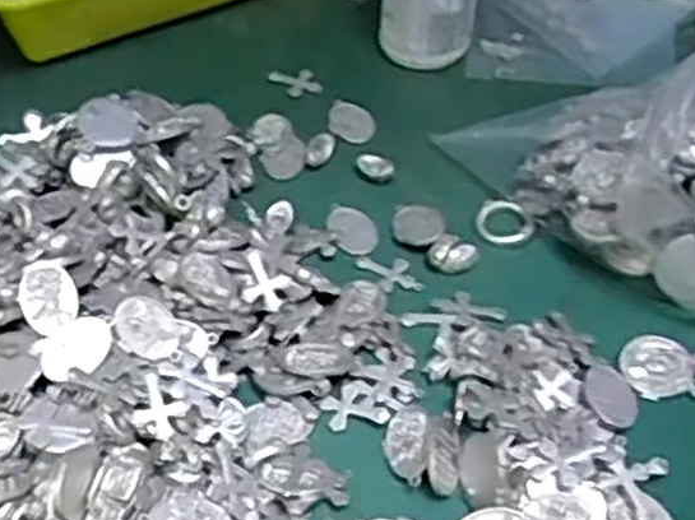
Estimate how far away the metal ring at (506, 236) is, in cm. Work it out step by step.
Opposite edges: (474, 225), (535, 225)
Real size ≈ 4.0 cm
Size in pixels = 535 - 474 = 61 px
Focal length ≈ 900 px
Depth = focal length · real size / size in pixels = 900 · 4.0 / 61 = 59.0 cm
